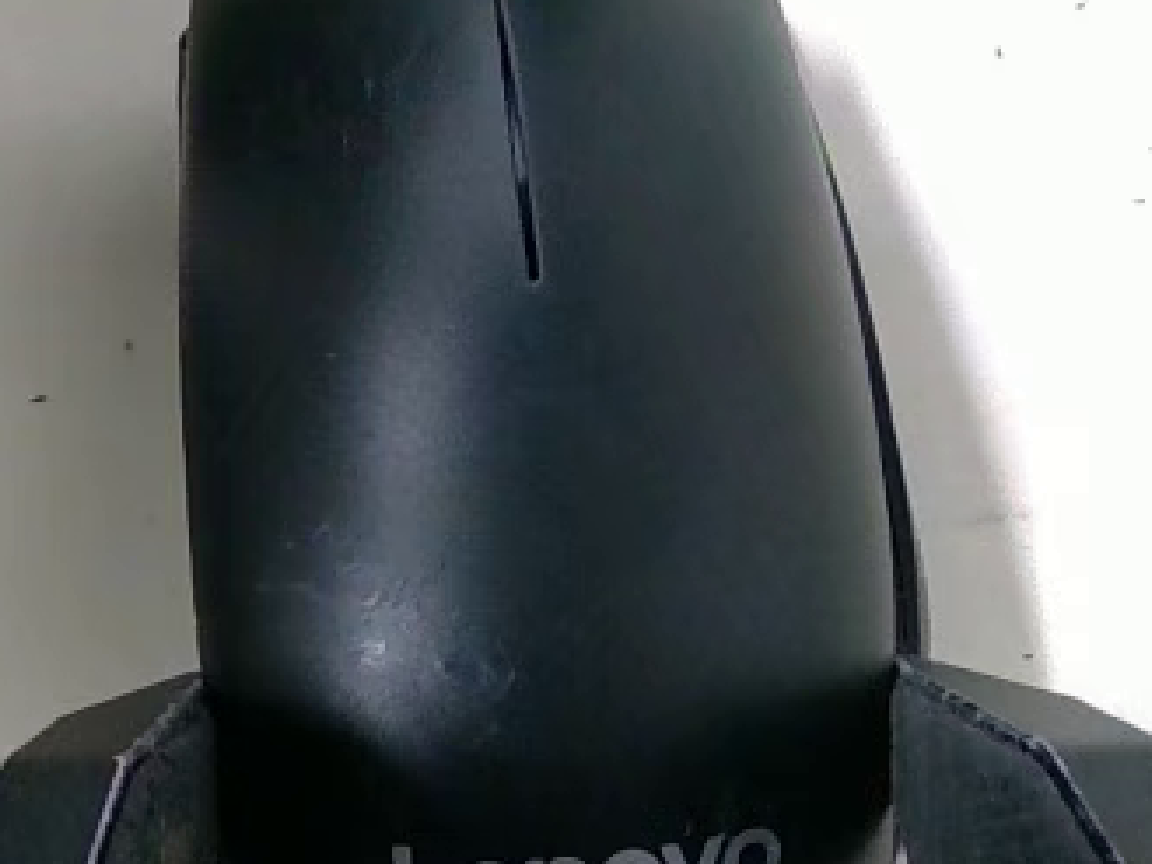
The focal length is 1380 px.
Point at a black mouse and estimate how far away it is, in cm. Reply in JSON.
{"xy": [551, 561], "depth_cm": 9.1}
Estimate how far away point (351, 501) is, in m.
0.094
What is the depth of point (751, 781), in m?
0.090
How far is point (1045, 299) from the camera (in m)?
0.140
